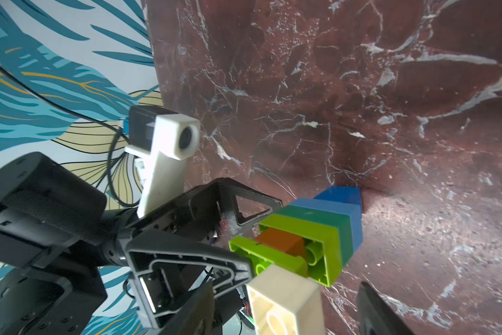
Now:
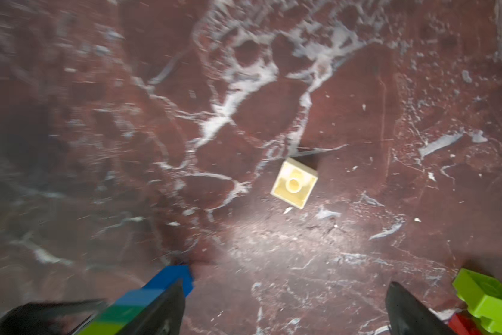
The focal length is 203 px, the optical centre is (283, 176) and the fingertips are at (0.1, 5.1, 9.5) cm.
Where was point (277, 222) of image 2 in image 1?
out of view
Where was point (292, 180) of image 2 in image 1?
out of view
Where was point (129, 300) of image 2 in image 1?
[307, 205]
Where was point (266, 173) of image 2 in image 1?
out of view
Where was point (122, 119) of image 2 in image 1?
out of view
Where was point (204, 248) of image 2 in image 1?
[391, 175]
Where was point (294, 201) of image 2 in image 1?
out of view
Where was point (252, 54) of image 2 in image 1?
out of view
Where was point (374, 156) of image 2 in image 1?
out of view
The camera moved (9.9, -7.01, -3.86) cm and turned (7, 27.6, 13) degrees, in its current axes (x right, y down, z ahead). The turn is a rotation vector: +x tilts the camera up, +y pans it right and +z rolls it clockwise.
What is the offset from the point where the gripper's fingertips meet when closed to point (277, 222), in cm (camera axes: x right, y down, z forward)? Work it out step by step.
In image 1: out of view, so can't triangulate
Estimated depth ≈ 22.0 cm
Right of the camera ≈ -0.7 cm
Down from the camera ≈ 4.6 cm
From the fingertips = (right, down, depth) - fingertips = (-0.7, 4.6, 22.0) - (0.1, 5.1, 9.5) = (-0.8, -0.5, 12.5) cm
Between the fingers? no
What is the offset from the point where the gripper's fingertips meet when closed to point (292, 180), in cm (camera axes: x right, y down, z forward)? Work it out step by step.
In image 1: out of view, so can't triangulate
Estimated depth ≈ 18.1 cm
Right of the camera = (x - centre x) × depth / focal length = (292 - 283) × 18.1 / 203 = 0.8 cm
Down from the camera = (y - centre y) × depth / focal length = (180 - 176) × 18.1 / 203 = 0.4 cm
From the fingertips = (right, down, depth) - fingertips = (0.8, 0.4, 18.1) - (0.1, 5.1, 9.5) = (0.7, -4.7, 8.6) cm
Between the fingers? no
